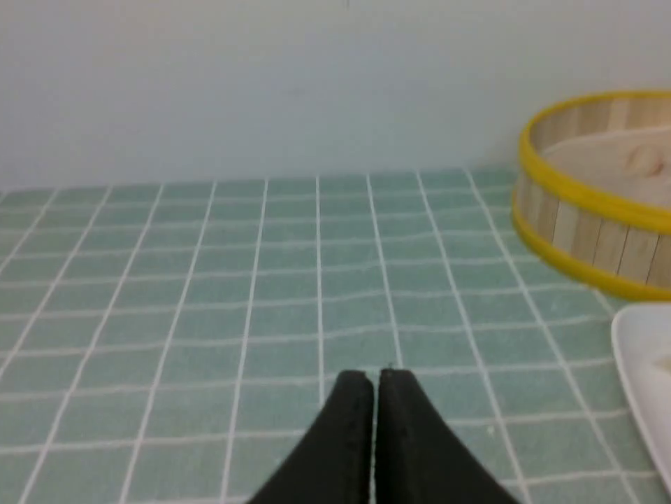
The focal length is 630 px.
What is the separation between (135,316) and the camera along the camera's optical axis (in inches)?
16.84

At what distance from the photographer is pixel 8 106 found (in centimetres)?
56.1

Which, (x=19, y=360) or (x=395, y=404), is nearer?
(x=395, y=404)

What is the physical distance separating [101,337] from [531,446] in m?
0.268

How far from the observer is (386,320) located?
1.342ft

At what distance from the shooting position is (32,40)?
1.746 feet

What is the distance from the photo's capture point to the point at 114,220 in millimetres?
544

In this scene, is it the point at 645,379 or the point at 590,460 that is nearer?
the point at 590,460

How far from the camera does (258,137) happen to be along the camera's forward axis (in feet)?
1.919

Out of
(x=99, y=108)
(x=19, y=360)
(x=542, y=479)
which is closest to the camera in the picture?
(x=542, y=479)

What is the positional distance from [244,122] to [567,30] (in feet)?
0.968

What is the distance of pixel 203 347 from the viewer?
395mm

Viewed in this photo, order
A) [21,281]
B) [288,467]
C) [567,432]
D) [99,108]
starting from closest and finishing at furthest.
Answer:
[288,467]
[567,432]
[21,281]
[99,108]

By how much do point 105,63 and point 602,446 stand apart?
0.476 m

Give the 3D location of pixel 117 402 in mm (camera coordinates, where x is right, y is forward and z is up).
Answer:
(-121, 358, -84)

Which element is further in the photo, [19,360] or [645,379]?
[19,360]

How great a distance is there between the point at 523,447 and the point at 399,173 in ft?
1.099

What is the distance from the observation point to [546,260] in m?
0.456

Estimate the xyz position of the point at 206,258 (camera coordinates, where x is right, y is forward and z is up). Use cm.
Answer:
(-9.8, 48.5, -0.5)

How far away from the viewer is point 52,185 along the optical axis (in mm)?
603

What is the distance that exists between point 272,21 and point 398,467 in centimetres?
50.0

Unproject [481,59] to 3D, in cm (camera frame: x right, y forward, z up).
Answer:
(12.9, 55.4, 16.9)

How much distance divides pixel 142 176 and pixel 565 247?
0.385 m
